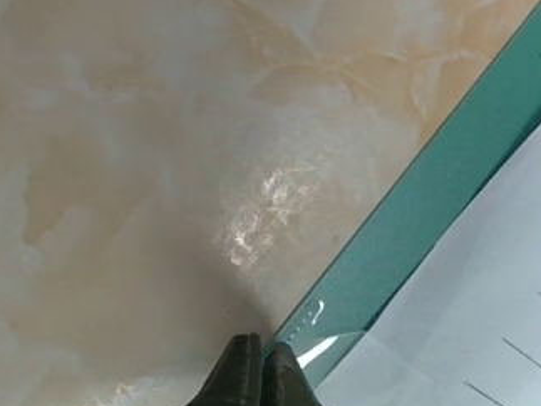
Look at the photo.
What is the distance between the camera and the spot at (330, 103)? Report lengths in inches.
5.4 in.
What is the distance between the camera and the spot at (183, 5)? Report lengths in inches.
4.9 in.
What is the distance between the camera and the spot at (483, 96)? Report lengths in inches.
5.7 in.
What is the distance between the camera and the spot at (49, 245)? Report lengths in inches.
5.1 in.
